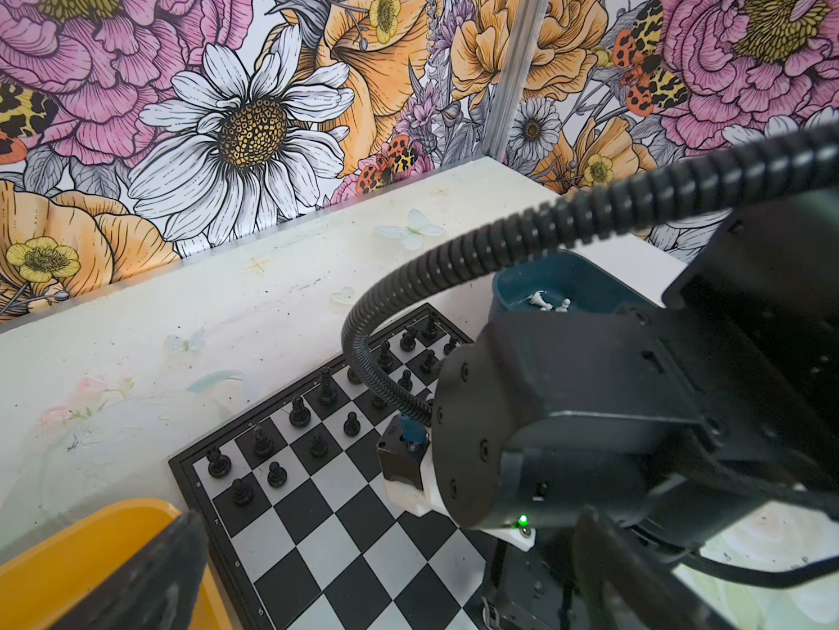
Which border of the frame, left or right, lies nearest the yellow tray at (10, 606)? left
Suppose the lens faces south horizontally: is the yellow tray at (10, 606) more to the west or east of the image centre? east
